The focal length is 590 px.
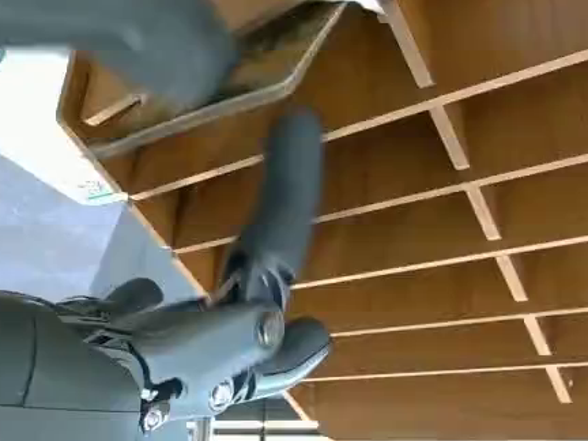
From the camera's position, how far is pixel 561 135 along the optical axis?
0.15 meters

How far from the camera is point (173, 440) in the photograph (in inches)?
50.44

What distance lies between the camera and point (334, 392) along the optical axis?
26.1cm

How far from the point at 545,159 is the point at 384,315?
0.08 m

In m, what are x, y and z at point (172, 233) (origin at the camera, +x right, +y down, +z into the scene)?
(-0.042, 0.004, 0.200)

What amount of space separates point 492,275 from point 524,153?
5.5cm

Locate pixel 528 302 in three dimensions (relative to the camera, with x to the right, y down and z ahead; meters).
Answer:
(0.068, 0.024, 0.185)

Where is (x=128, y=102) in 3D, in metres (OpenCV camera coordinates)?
(-0.048, -0.034, 0.164)

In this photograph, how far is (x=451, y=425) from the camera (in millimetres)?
235

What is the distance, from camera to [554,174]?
0.17 m

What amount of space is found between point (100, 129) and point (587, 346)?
163 millimetres

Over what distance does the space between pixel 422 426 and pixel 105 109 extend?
0.17 meters

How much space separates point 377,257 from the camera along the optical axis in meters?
0.19

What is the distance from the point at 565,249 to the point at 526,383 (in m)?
0.06

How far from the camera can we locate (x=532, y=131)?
153 millimetres

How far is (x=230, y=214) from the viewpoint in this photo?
19.2cm

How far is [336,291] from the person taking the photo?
22.1cm
